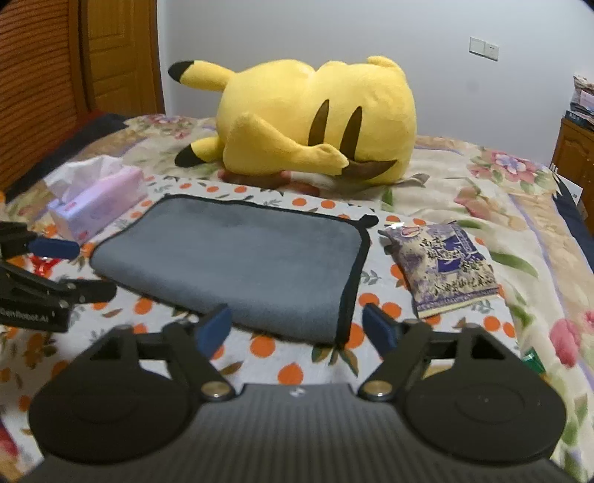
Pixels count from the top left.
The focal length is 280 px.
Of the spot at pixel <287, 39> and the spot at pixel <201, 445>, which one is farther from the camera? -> the spot at pixel <287, 39>
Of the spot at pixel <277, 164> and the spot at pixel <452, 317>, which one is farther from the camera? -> the spot at pixel <277, 164>
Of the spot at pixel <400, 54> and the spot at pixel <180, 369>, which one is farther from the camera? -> the spot at pixel <400, 54>
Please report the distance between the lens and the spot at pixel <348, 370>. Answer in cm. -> approx. 20.0 cm
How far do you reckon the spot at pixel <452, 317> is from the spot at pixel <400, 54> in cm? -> approx. 140.6 cm
